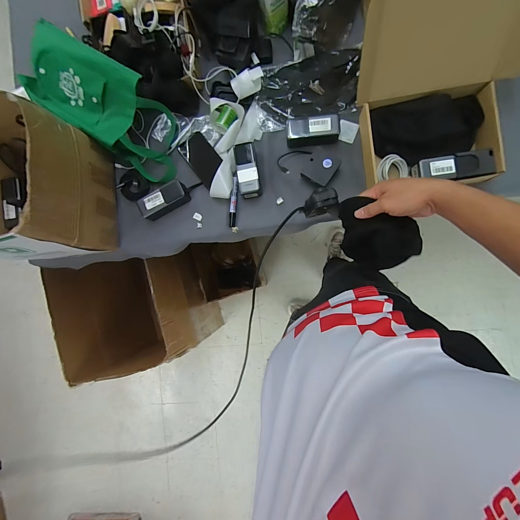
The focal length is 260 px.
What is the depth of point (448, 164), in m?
0.573
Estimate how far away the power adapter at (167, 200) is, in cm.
70.0
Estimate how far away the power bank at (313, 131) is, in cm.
65.6
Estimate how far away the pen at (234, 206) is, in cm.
69.3
